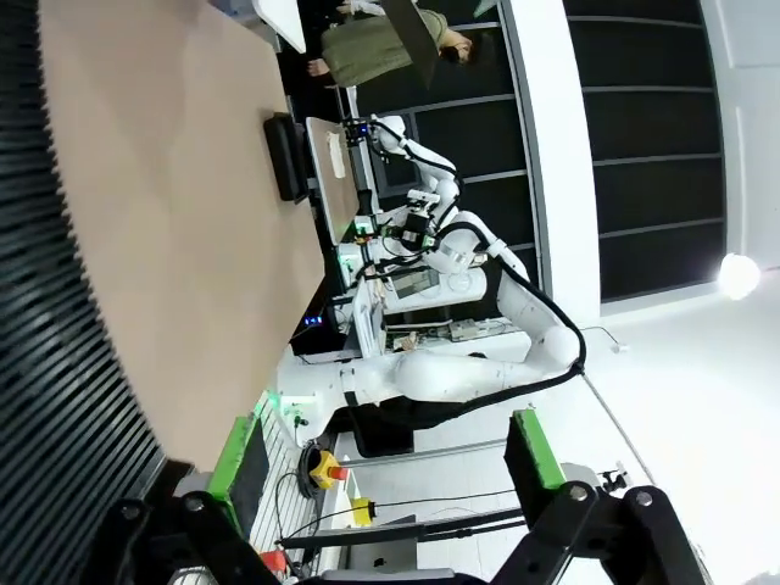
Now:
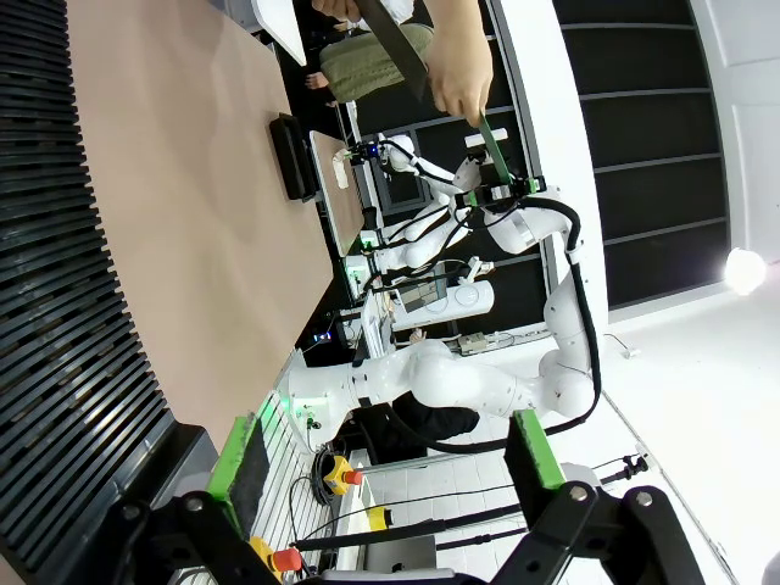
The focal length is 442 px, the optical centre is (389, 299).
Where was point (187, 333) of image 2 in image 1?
[175, 361]
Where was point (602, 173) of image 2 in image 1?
[601, 166]
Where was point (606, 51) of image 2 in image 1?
[611, 45]
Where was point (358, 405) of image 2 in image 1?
[345, 403]
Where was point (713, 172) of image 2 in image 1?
[713, 172]
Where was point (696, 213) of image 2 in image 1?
[693, 212]
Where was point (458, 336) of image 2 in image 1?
[449, 322]
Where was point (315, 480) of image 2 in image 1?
[301, 475]
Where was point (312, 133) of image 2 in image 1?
[309, 120]
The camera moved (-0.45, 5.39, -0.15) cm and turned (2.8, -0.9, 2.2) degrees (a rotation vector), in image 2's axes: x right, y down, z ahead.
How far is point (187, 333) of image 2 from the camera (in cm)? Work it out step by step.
Same point in image 1: (175, 361)
Lens distortion: too large to triangulate
Estimated depth: about 39.3 cm
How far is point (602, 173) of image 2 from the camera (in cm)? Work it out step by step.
Same point in image 1: (601, 166)
Lens distortion: too large to triangulate
Estimated depth: about 453.2 cm
